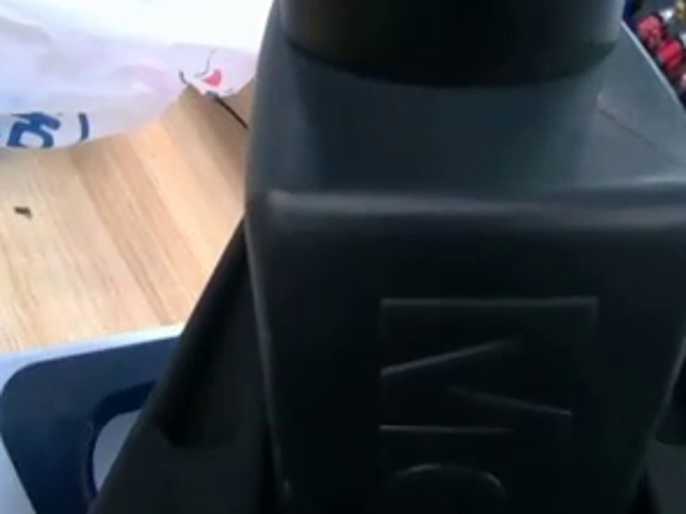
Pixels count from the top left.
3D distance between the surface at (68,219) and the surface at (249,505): 0.206 m
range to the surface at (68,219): 0.257 m
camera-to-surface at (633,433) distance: 0.064 m
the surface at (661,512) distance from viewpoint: 0.070 m
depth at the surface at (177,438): 0.082 m
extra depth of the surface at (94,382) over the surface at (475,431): 0.060 m
